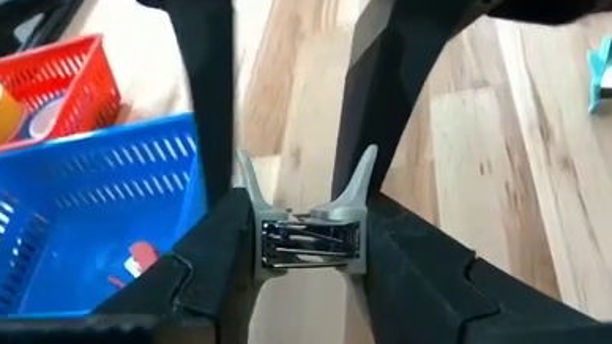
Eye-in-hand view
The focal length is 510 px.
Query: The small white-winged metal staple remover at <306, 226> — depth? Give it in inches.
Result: 4.0
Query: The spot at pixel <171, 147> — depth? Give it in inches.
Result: 11.3
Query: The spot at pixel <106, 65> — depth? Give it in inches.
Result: 15.0
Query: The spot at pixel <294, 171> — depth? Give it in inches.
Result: 12.1
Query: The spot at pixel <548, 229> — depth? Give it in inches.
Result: 9.4
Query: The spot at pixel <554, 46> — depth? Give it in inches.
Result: 12.1
